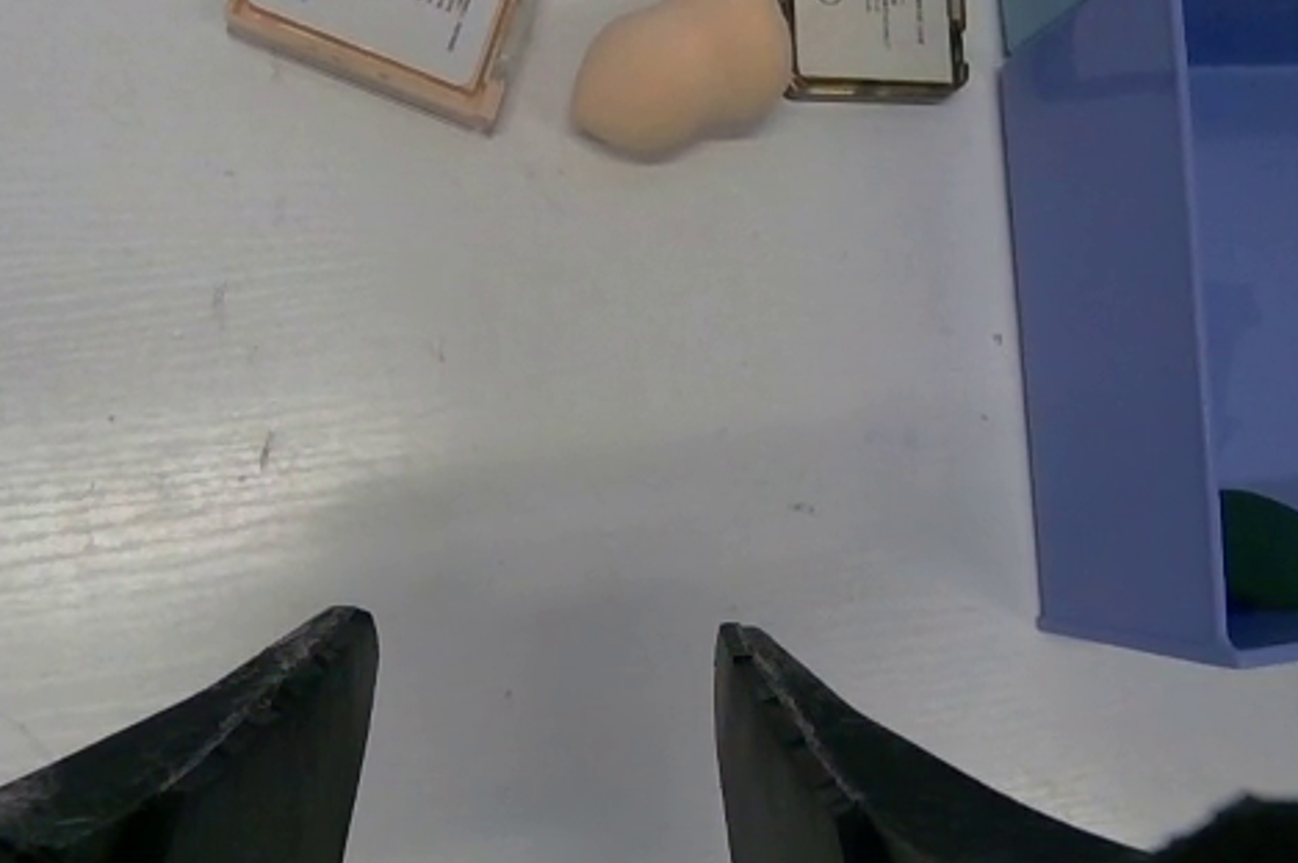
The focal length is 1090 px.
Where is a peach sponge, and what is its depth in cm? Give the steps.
Location: (684, 56)
Endpoints: (590, 138), (779, 8)
Size in the image = sqrt((779 - 590)^2 + (138 - 8)^2) = 229 px
Actual size ≈ 5.5 cm
Distance from the camera = focal length * actual size / size in the image = 1090 * 5.5 / 229 = 26.2 cm
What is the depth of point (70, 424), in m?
0.264
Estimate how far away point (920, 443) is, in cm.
30.7
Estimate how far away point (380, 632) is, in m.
0.278
